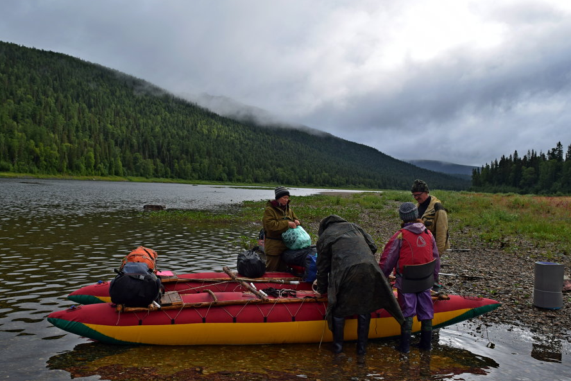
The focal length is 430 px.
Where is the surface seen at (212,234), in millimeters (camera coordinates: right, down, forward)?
(-4533, 2718, 26927)

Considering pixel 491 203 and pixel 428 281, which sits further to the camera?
pixel 491 203

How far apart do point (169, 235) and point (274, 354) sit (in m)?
17.4

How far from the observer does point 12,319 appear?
34.0ft

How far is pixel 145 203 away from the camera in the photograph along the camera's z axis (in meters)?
51.5

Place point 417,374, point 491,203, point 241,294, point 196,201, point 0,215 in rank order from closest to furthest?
point 417,374 → point 241,294 → point 0,215 → point 491,203 → point 196,201

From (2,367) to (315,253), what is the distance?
24.9 ft

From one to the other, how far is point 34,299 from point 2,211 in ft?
81.3

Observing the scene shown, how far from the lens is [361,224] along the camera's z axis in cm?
3245

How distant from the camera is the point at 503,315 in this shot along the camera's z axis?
11585 mm

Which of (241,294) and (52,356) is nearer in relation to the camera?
(52,356)

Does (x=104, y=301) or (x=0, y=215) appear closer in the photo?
(x=104, y=301)

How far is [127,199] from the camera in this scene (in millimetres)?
55373

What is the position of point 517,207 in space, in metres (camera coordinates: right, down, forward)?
(20.93, 1.50, 40.06)

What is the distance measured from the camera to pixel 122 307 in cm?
923

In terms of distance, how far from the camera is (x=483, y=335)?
34.3 feet

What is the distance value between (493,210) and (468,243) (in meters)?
15.6

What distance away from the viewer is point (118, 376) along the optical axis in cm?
788

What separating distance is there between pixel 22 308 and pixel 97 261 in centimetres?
614

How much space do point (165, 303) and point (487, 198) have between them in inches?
2069

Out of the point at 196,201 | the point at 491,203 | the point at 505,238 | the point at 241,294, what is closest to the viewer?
the point at 241,294

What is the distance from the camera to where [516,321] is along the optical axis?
11.2 m

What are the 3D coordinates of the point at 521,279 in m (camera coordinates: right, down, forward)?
(7.82, 2.95, 14.85)
